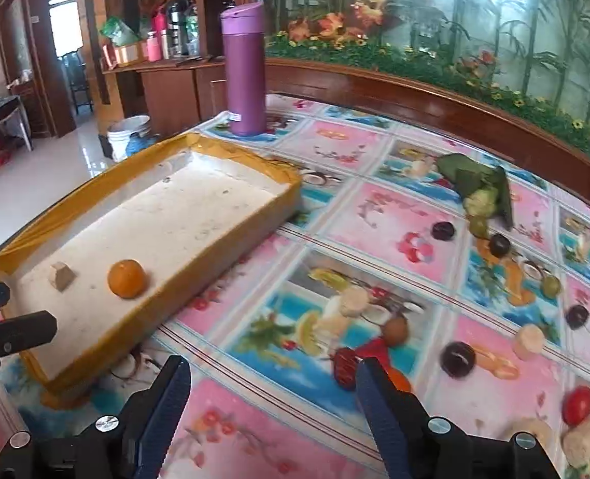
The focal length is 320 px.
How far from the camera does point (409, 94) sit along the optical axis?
3.589ft

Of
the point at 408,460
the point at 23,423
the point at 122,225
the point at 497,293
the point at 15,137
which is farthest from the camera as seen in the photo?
the point at 15,137

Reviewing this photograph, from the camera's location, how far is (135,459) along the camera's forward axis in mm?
57

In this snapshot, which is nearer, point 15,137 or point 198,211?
point 198,211

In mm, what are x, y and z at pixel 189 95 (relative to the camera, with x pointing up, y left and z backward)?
(729, 501, -1404)

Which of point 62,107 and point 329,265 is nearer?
point 329,265

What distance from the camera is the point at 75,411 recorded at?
16.0 centimetres

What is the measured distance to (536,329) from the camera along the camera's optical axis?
210 millimetres

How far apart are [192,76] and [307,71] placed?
0.541 metres

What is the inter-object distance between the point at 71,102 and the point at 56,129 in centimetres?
44.4

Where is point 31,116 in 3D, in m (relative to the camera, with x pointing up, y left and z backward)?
(1.650, 3.122, -2.681)

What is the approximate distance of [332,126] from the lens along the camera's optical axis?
1.724ft

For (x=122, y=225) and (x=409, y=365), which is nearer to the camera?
(x=409, y=365)

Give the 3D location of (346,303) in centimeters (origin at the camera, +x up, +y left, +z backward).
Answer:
(-4.7, -3.9, -23.5)

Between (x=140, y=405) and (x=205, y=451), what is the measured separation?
11.3 cm

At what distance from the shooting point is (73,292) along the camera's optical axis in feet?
0.795

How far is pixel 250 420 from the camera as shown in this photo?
174 mm

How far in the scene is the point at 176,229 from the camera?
312 millimetres

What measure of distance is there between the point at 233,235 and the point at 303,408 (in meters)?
0.141

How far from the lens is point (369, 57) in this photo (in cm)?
113.2

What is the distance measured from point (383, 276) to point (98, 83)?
2408 millimetres

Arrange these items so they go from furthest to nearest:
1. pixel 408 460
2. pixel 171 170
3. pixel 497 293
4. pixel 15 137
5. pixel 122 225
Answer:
pixel 15 137 > pixel 171 170 > pixel 122 225 > pixel 497 293 > pixel 408 460

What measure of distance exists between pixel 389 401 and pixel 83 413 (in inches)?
8.00
